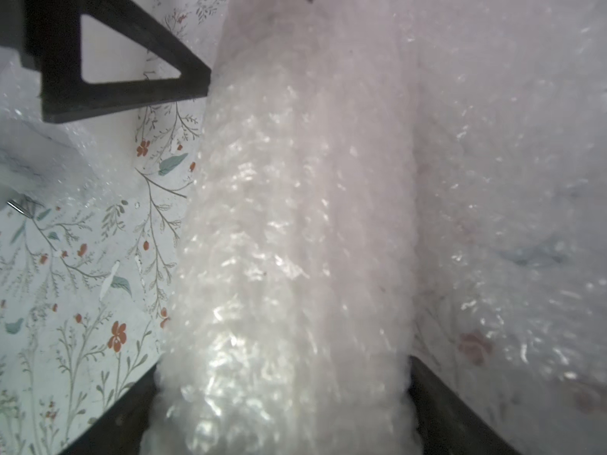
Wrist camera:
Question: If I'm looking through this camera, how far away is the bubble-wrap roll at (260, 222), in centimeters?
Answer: 7.1 cm

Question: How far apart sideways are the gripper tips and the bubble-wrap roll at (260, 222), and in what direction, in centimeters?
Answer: 0.9 cm to the left

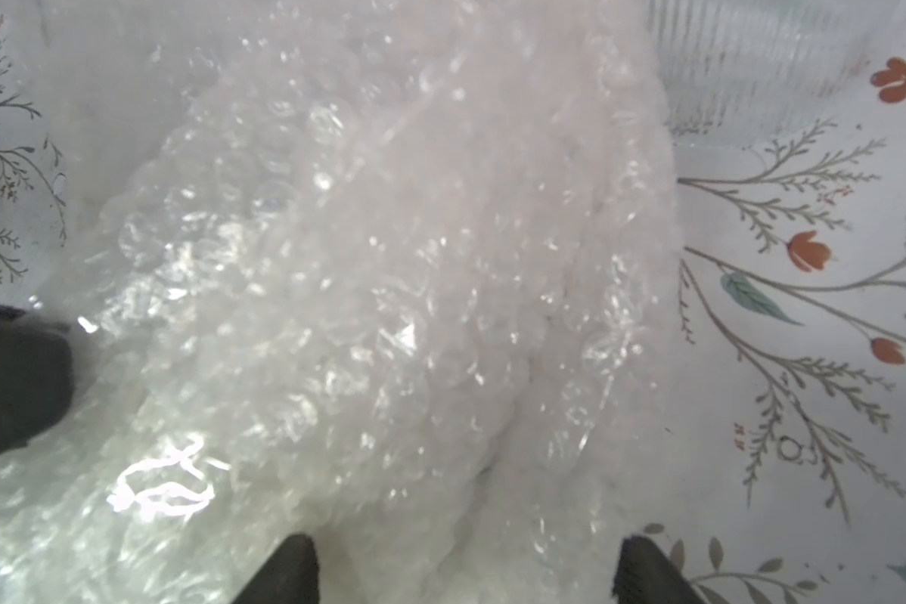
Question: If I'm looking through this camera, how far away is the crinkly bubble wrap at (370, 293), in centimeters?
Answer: 9.7 cm

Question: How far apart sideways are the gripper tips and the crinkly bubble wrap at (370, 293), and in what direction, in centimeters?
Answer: 1.9 cm to the left

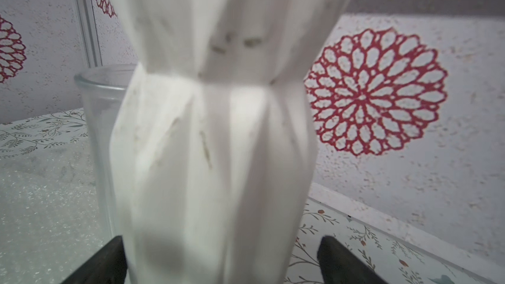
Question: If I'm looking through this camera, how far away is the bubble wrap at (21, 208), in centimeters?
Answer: 27.5 cm

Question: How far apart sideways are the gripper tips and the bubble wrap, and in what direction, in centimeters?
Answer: 28.5 cm to the left

